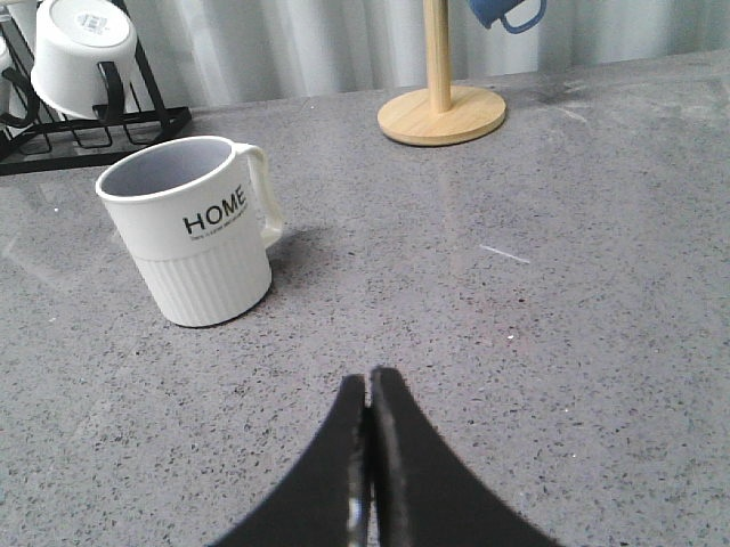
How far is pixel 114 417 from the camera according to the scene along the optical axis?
0.30 meters

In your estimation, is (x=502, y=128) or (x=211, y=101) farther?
(x=211, y=101)

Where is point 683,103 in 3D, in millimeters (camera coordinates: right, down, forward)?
(295, -144, 519)

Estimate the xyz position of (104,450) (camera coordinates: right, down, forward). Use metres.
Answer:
(-0.130, 0.096, 0.286)

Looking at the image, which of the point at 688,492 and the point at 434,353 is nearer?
the point at 688,492

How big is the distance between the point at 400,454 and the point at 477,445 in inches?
7.38

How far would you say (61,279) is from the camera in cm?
43.1

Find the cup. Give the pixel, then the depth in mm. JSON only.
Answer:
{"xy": [205, 233], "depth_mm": 321}

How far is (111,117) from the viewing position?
55.3 centimetres

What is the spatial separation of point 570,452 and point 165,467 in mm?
186

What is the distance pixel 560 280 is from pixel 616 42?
464mm

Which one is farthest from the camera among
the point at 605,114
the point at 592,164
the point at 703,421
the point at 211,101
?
the point at 211,101

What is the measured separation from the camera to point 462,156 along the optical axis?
500mm

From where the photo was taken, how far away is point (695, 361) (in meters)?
0.27

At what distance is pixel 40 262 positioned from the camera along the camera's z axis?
459 millimetres

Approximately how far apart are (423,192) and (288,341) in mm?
188

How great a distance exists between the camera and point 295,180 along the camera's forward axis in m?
0.51

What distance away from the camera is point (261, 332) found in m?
0.34
